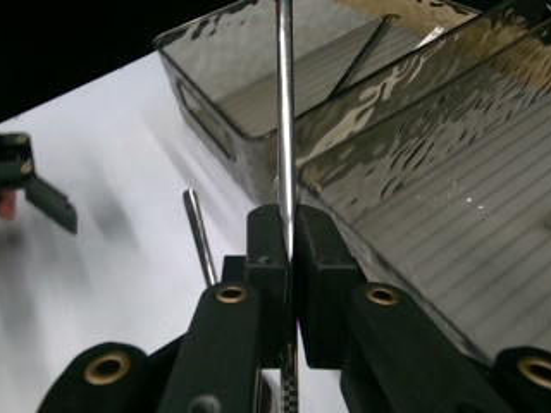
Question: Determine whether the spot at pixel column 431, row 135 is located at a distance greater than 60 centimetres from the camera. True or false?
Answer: false

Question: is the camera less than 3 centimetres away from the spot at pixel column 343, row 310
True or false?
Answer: false

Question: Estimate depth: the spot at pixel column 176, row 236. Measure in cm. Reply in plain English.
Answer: The z-distance from the camera to the spot at pixel column 176, row 236 is 26.3 centimetres.

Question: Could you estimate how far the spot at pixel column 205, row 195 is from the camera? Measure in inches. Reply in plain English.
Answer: The spot at pixel column 205, row 195 has a depth from the camera of 11.2 inches.

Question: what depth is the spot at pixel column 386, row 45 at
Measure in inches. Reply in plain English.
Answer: Relative to the camera, the spot at pixel column 386, row 45 sits at a depth of 14.6 inches.

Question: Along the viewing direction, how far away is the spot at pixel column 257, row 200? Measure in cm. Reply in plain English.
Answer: From the lens, the spot at pixel column 257, row 200 is about 25.6 centimetres away.

